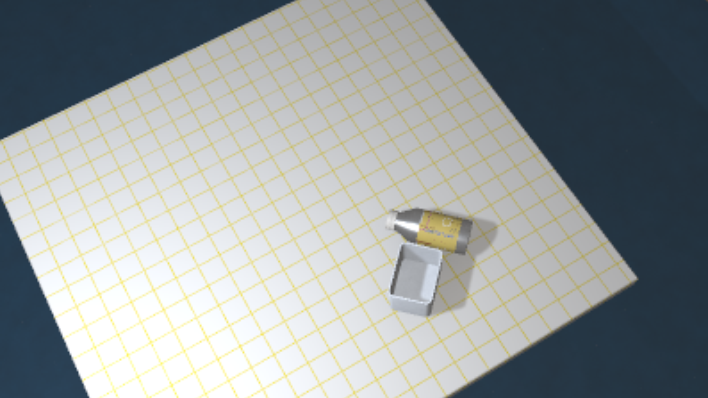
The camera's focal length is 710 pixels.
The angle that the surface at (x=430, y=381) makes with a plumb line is 90°.
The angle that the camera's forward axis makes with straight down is 26°.
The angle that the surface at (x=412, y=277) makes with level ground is 0°.
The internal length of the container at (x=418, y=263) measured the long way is 8 cm.
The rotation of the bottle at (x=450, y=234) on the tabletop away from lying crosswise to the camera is 16°.
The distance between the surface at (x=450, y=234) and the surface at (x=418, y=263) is 7 cm.
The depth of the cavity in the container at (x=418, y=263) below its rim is 6 cm.
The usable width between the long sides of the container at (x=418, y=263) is 6 cm.
